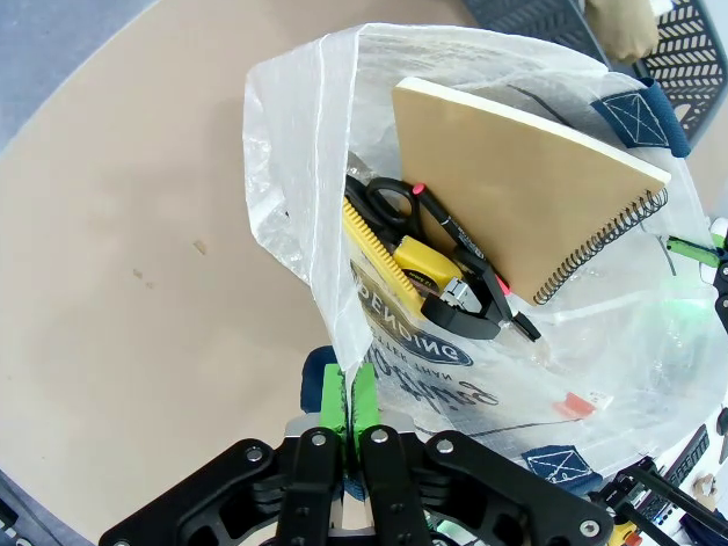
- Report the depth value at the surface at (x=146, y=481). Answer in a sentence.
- The depth is 36.0 cm.
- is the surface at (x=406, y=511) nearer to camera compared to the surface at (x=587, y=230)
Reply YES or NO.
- YES
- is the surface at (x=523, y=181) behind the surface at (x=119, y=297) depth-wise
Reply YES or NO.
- NO
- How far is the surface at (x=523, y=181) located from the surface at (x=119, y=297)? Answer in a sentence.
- The distance is about 32.0 cm.
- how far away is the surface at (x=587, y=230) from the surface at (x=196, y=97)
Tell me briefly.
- Estimated: 29.6 cm.
